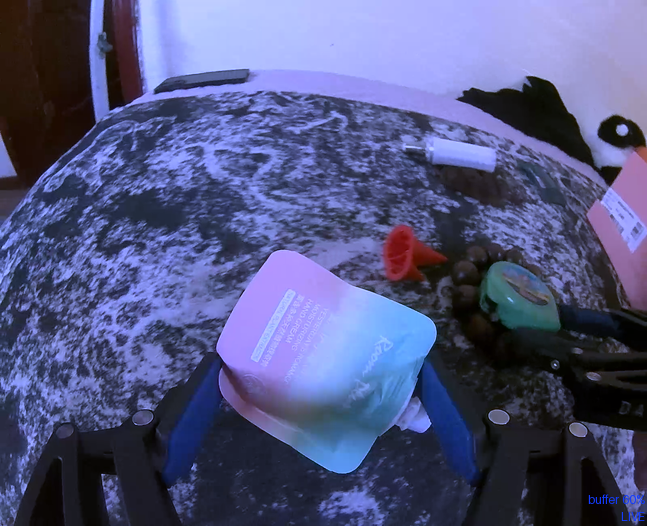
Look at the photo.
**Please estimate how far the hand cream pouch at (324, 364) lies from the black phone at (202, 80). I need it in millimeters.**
465mm

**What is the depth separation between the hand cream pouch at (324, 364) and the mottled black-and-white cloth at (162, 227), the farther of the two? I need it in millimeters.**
77mm

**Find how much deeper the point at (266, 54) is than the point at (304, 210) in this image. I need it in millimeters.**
301mm

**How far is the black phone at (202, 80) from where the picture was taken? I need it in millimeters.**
343mm

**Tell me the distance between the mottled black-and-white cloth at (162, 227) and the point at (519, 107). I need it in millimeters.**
758mm

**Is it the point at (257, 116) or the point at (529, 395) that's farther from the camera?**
the point at (257, 116)

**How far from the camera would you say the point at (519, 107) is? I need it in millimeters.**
450mm

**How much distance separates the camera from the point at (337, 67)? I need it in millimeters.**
509mm

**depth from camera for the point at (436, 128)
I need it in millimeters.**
306mm

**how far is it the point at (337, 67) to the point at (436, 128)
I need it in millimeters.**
362mm

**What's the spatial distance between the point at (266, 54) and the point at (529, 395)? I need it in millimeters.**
738mm

